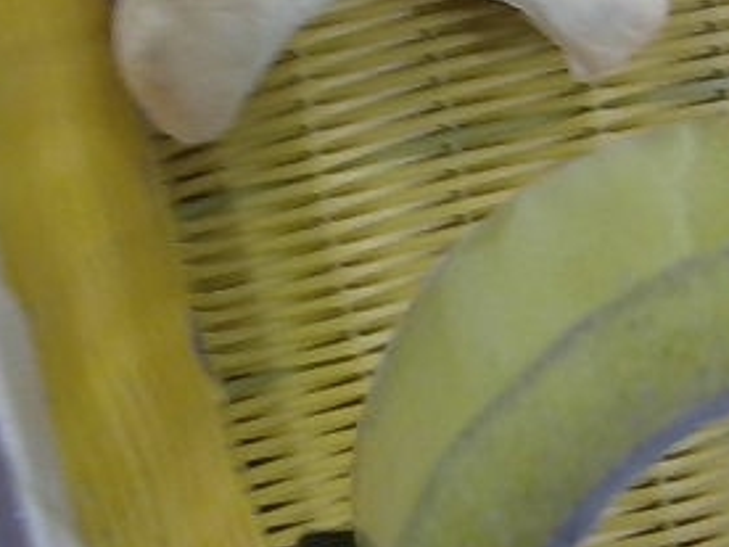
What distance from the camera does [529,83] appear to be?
286mm

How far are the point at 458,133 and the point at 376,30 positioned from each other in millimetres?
31

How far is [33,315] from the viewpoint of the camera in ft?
0.739

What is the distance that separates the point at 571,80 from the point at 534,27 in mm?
15

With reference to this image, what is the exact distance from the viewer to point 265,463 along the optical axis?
29.9 cm

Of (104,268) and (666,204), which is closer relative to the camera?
(666,204)

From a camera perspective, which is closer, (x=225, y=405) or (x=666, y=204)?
(x=666, y=204)

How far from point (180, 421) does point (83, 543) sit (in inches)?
1.83

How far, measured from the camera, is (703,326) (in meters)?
0.128

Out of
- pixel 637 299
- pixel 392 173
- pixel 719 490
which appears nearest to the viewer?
pixel 637 299

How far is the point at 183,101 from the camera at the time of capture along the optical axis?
25.1 centimetres

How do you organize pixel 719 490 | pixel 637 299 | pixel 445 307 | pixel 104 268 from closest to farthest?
pixel 637 299, pixel 445 307, pixel 104 268, pixel 719 490

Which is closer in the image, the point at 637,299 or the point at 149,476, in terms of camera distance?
the point at 637,299

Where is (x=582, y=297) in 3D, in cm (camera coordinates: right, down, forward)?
(2.3, 0.2, 13.3)

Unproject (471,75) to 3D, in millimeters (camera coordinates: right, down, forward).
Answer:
(25, -46, 284)

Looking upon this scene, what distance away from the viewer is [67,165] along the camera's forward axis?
0.242 metres

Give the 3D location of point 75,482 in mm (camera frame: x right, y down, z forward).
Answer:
(-54, 38, 231)

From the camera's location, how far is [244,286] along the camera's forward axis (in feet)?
0.940

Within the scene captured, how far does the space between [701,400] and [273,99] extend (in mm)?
166

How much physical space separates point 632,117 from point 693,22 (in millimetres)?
27

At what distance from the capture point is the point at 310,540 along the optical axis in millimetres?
161

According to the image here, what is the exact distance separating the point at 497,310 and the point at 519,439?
1.7 cm

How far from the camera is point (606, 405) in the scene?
0.129 m
